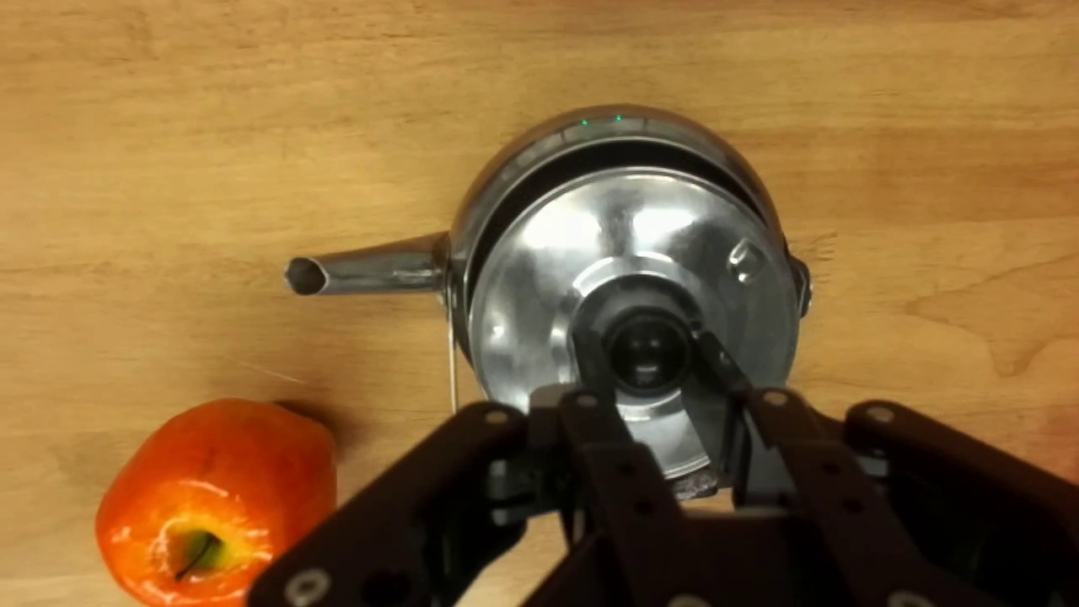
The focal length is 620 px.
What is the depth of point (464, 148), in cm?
24.4
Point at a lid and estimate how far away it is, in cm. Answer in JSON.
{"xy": [624, 232], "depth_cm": 16.7}
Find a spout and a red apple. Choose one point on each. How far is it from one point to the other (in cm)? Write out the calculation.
Spout: at (383, 267), depth ≈ 19.2 cm
Red apple: at (223, 497), depth ≈ 20.0 cm
Offset in the image plane ≈ 9.2 cm
Depth offset = 20.0 − 19.2 = 0.8 cm
Total distance = √(offset in the image plane² + depth offset²) = √(9.2² + 0.8²) = 9.2 cm
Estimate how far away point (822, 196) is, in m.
0.251
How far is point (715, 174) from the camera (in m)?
0.170
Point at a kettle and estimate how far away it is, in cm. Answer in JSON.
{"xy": [607, 126], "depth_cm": 17.2}
